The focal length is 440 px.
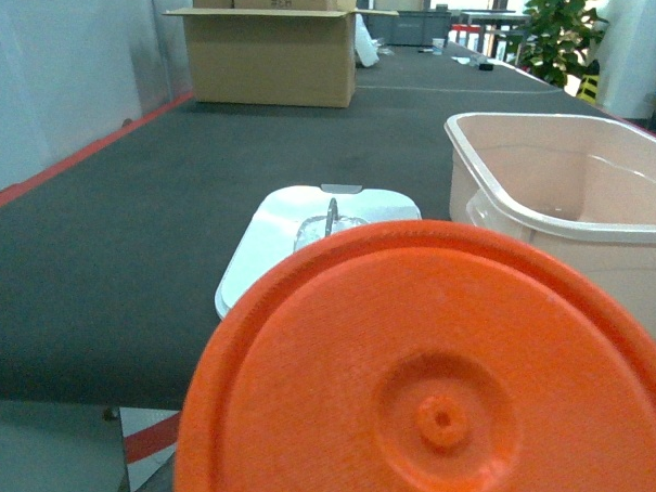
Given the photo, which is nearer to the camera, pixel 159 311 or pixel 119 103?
pixel 159 311

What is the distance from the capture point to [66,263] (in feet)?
1.821

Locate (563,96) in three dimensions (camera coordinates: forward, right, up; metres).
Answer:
(1.486, 0.807, 0.513)

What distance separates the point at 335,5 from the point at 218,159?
0.672m

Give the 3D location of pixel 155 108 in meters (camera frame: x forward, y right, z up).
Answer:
(1.308, -0.507, 0.403)

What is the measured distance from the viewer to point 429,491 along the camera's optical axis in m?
0.070

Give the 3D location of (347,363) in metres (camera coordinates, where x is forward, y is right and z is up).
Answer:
(0.078, 0.003, -0.021)

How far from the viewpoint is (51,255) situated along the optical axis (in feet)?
1.882

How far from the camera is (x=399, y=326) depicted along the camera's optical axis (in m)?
0.081

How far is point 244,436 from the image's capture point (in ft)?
0.244

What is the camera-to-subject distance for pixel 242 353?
8.1 cm

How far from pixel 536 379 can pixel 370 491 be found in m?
0.035

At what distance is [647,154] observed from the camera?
499 millimetres

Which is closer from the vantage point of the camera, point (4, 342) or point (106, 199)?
point (4, 342)

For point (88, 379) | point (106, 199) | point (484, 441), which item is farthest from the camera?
point (106, 199)

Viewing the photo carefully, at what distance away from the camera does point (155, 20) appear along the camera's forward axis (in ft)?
4.258

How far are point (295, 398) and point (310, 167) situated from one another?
0.800m

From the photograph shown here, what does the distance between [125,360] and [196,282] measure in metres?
0.122

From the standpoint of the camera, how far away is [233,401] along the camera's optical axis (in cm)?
7.7

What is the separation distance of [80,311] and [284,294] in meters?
0.470

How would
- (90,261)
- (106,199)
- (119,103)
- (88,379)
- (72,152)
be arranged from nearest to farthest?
(88,379) → (90,261) → (106,199) → (72,152) → (119,103)

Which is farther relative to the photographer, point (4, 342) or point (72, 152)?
point (72, 152)

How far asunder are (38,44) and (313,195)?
2.019 feet
